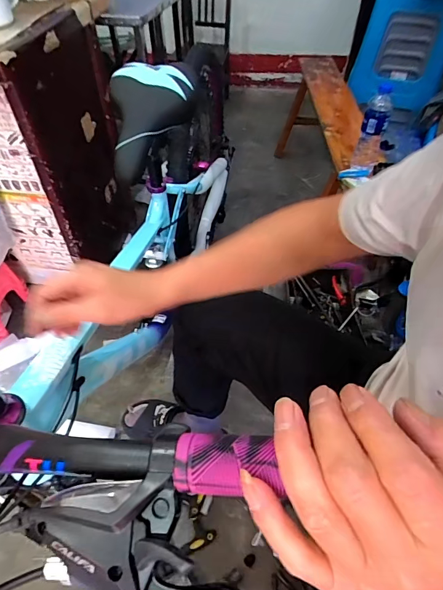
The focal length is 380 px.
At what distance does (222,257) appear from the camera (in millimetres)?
446

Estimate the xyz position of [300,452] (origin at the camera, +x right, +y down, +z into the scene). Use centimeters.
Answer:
(3.9, 7.7, 18.4)

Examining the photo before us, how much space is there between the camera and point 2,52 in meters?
0.65

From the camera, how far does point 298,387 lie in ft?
1.95

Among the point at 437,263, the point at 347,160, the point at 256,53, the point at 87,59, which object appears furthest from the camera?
the point at 256,53

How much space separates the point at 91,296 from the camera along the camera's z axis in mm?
386

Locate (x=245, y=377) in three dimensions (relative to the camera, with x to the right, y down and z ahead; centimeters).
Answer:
(3.9, 13.3, 61.0)

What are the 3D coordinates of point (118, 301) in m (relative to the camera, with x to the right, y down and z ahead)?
(-0.109, 0.007, 0.399)

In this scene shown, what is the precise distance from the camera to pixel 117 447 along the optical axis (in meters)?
0.23

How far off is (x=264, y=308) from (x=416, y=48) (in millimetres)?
1581

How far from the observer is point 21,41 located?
733 mm

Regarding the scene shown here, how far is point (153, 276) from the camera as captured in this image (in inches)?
16.79

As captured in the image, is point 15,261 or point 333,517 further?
point 15,261

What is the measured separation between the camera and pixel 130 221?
1.50 meters

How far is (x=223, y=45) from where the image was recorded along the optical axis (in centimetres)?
236.8

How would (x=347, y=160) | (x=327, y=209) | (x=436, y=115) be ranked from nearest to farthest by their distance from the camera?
(x=327, y=209), (x=347, y=160), (x=436, y=115)

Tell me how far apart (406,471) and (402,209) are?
25.3 cm

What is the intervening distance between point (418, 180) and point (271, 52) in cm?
265.8

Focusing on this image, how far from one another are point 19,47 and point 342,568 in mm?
903

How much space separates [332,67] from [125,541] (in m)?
2.00

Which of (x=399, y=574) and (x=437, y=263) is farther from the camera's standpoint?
(x=437, y=263)

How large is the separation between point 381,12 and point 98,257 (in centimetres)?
142.4
